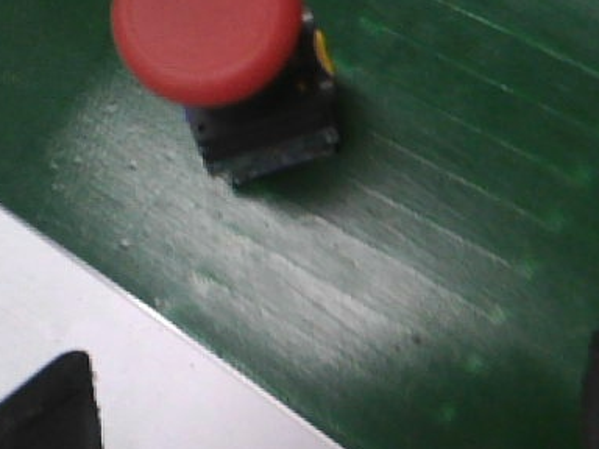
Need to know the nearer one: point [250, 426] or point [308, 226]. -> point [308, 226]
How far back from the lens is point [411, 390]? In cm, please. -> 20.3
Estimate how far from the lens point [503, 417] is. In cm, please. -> 19.8
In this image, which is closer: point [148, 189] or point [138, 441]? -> point [148, 189]
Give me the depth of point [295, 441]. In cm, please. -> 27.2
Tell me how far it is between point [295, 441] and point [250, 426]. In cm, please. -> 1.7
